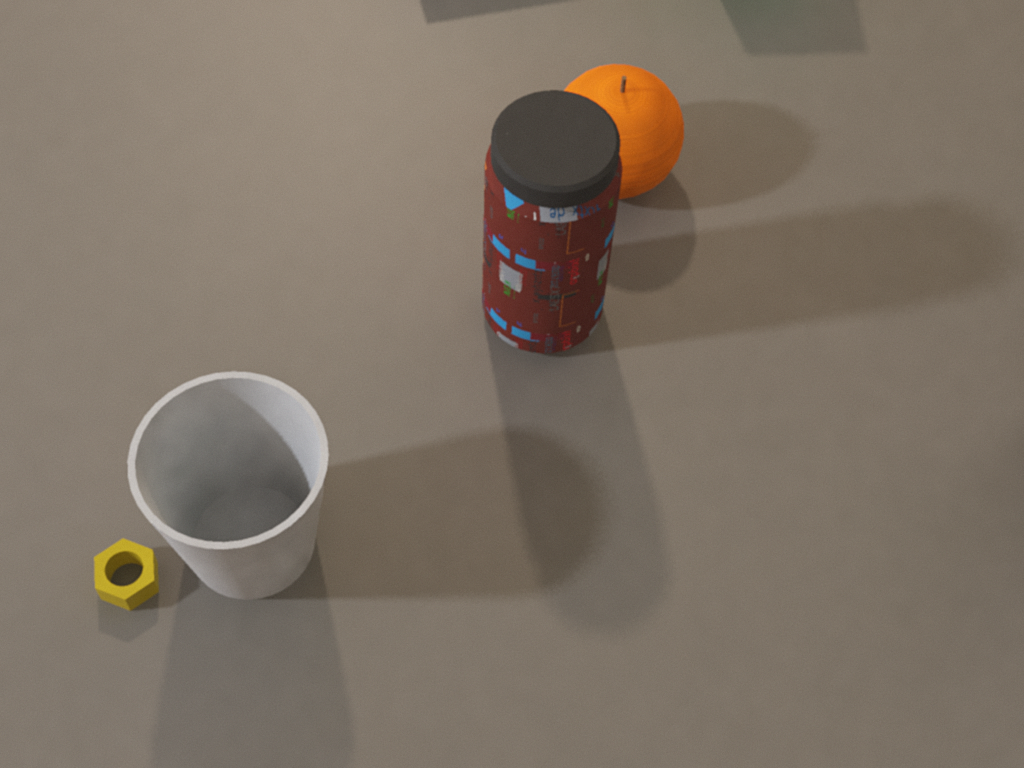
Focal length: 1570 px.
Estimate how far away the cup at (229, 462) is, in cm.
69.8
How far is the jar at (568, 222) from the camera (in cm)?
70.0
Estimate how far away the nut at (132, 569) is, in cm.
67.0
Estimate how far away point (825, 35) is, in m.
0.879
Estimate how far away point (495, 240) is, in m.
0.704
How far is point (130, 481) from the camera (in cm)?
63.8
